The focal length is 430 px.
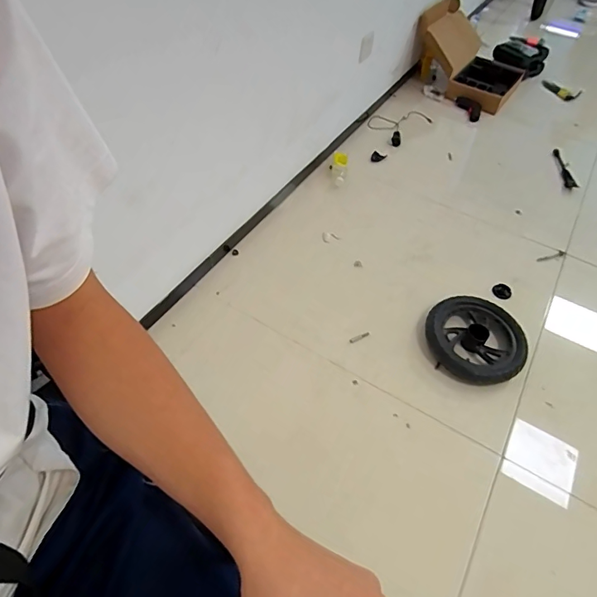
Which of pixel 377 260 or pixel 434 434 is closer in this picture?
pixel 434 434

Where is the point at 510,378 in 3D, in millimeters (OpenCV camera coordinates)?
(543, 205, 1094)

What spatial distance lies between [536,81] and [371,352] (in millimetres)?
2042

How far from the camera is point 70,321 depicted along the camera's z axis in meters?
0.32

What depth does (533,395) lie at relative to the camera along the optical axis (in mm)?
1133

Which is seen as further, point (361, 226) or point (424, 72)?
point (424, 72)

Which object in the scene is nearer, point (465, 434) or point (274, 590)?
point (274, 590)

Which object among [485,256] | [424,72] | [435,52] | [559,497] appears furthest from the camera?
[424,72]

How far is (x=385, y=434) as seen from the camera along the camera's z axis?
1042mm

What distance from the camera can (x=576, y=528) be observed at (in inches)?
37.32

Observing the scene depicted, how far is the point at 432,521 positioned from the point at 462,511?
73mm

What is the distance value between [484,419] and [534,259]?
26.37 inches

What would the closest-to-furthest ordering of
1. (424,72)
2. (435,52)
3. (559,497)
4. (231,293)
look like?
(559,497), (231,293), (435,52), (424,72)

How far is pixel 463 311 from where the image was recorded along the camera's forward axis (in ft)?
4.00

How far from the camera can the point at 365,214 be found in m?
1.56

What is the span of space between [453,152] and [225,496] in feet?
6.21

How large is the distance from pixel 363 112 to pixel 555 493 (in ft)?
5.25

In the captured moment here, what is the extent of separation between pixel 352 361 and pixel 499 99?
5.561 feet

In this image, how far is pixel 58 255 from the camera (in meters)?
0.29

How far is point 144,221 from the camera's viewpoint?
103.7 cm

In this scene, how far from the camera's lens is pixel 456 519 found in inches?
38.50

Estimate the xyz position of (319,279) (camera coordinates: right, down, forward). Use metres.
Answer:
(0.067, -0.060, 1.327)

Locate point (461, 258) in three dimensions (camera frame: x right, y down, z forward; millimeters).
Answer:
(540, -134, 1419)
